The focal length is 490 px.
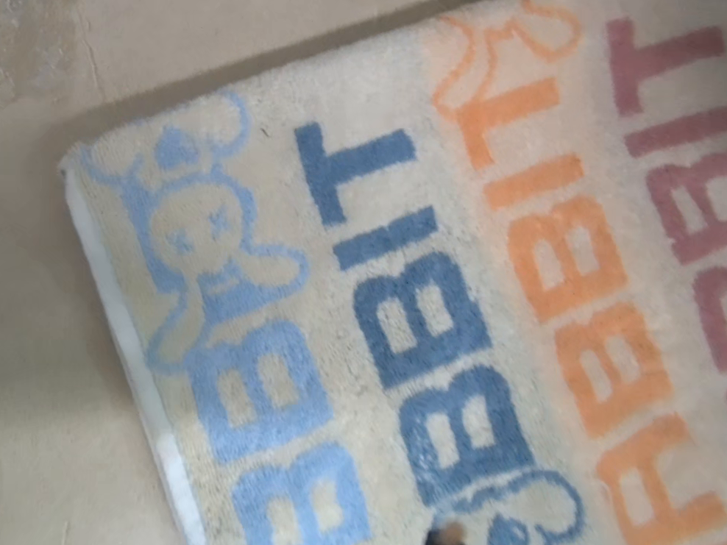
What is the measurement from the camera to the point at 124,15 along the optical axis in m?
0.156

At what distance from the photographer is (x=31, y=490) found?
0.463 ft

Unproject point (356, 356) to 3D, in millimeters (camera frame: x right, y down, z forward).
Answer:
(-4, 27, 185)

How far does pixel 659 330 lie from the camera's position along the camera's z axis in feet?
0.781

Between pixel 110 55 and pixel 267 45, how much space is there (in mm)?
59

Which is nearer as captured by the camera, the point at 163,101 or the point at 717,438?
the point at 163,101

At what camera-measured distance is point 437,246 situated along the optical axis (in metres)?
0.199

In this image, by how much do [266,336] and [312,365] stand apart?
19 mm

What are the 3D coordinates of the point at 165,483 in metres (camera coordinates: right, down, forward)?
(-0.063, 0.064, 0.154)

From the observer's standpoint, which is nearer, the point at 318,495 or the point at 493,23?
the point at 318,495

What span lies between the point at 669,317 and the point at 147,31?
22.3 centimetres

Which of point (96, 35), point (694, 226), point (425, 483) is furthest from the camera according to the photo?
point (694, 226)

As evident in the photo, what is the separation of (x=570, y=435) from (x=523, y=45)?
0.135 meters

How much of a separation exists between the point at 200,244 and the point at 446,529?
0.125m

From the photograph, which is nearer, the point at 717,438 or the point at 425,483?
the point at 425,483

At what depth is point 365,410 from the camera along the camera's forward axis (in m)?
0.186

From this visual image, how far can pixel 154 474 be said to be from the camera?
0.522 feet

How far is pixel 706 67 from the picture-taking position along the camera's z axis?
0.778 feet

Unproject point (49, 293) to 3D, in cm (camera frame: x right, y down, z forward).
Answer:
(-10.3, 0.8, 14.4)

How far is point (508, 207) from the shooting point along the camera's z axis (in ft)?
0.690

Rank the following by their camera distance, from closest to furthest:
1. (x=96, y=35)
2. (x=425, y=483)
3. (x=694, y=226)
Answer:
(x=96, y=35) → (x=425, y=483) → (x=694, y=226)

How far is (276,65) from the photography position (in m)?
0.181

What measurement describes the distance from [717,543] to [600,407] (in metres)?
0.062
